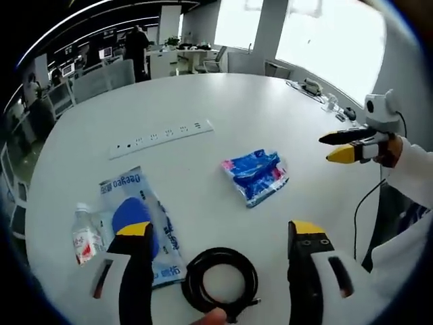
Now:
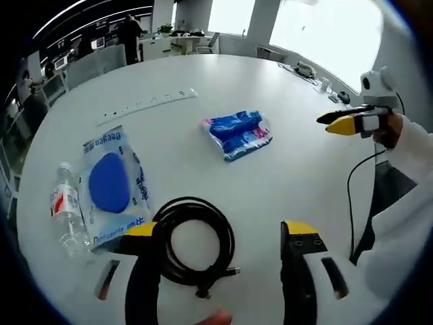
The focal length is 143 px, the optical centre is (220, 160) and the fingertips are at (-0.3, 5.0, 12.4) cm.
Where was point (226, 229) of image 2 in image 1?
[250, 271]
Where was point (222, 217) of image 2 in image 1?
[248, 262]
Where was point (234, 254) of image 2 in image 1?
[257, 291]
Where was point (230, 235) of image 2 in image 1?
[254, 276]
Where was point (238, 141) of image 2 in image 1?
[258, 185]
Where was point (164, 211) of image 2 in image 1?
[196, 259]
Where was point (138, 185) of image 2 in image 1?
[167, 234]
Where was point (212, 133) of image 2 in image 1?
[234, 180]
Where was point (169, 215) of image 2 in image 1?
[200, 261]
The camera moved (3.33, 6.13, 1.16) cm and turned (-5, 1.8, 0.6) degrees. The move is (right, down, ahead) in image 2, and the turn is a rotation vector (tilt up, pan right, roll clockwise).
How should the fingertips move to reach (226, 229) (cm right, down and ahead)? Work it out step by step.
Same point in image 1: (250, 271)
Lens distortion: too large to triangulate
Estimated depth ≈ 16.3 cm
Right of the camera ≈ 0.7 cm
Down from the camera ≈ 8.5 cm
From the fingertips = (right, down, depth) - fingertips = (0.7, 8.5, 16.3) - (-0.3, 5.0, 12.4) = (1.0, 3.5, 3.9) cm
Between the fingers? no
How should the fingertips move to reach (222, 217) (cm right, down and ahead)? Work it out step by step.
Same point in image 1: (248, 262)
Lens distortion: too large to triangulate
Estimated depth ≈ 17.4 cm
Right of the camera ≈ 0.3 cm
Down from the camera ≈ 7.3 cm
From the fingertips = (right, down, depth) - fingertips = (0.3, 7.3, 17.4) - (-0.3, 5.0, 12.4) = (0.6, 2.3, 5.0) cm
Between the fingers? no
